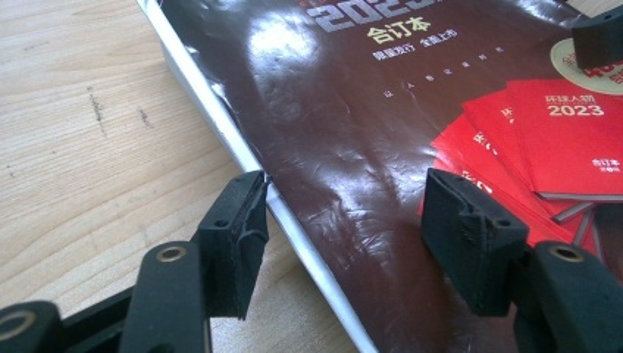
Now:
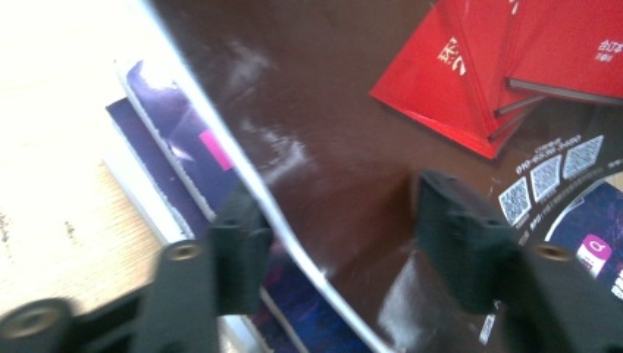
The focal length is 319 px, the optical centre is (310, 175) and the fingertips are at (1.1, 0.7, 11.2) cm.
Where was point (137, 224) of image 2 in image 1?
[194, 116]
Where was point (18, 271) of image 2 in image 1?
[108, 140]
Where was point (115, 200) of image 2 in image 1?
[177, 97]
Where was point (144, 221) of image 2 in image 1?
[200, 114]
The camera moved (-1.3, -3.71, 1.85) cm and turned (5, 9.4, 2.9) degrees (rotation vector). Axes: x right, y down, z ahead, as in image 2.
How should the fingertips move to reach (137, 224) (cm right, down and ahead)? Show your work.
Match in image 1: (194, 116)
Lens distortion: small
With the camera's turn undone = (194, 116) rotated by (-5, -9.4, -2.9) degrees = (130, 149)
Disparity in y = 149 - 224 = -75 px
Pixels from centre = 149 - 175 = -26 px
Depth = (focal length * move down - pixels from centre * move ahead) / disparity = (319 * (-3.71) - (-26) * 1.85) / (-75) = (-1183.49 - (-48.1)) / (-75) = -1135.39 / (-75) = 15.1 cm
Right of the camera = (x - centre x) * depth / focal length = (137 - 310) * 15.1 / 319 = -8.2 cm
Down from the camera = (y - centre y) * depth / focal length = (224 - 175) * 15.1 / 319 = 2.3 cm
From the fingertips = (right, down, depth) - fingertips = (-8.2, 2.3, 15.1) - (1.1, 0.7, 11.2) = (-9.3, 1.6, 3.9) cm
If I closed now, would that point be between the fingertips? no
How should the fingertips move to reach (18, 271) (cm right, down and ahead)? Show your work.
Match in image 1: (108, 140)
Lens distortion: small
With the camera's turn undone = (108, 140) rotated by (-5, -9.4, -2.9) degrees = (26, 178)
Disparity in y = 178 - 271 = -93 px
Pixels from centre = 178 - 175 = 3 px
Depth = (focal length * move down - pixels from centre * move ahead) / disparity = (319 * (-3.71) - 3 * 1.85) / (-93) = (-1183.49 - 5.55) / (-93) = -1189.04 / (-93) = 12.8 cm
Right of the camera = (x - centre x) * depth / focal length = (18 - 310) * 12.8 / 319 = -11.7 cm
Down from the camera = (y - centre y) * depth / focal length = (271 - 175) * 12.8 / 319 = 3.9 cm
From the fingertips = (right, down, depth) - fingertips = (-11.7, 3.9, 12.8) - (1.1, 0.7, 11.2) = (-12.8, 3.2, 1.6) cm
If I closed now, would that point be between the fingertips? no
